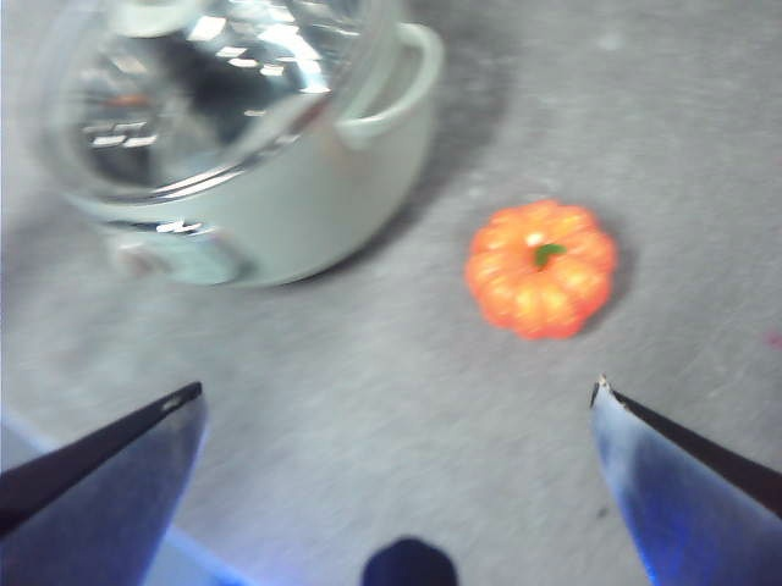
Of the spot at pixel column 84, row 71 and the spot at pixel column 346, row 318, the spot at pixel column 346, row 318 is lower.
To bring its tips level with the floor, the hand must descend 209 mm.
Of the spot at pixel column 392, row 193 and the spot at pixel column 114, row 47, the spot at pixel column 392, row 193 is lower.
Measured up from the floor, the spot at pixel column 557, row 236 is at 51 mm.
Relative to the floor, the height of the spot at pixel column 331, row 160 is 106 mm.
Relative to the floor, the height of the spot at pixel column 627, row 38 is 0 mm.
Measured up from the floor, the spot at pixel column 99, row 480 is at 276 mm.
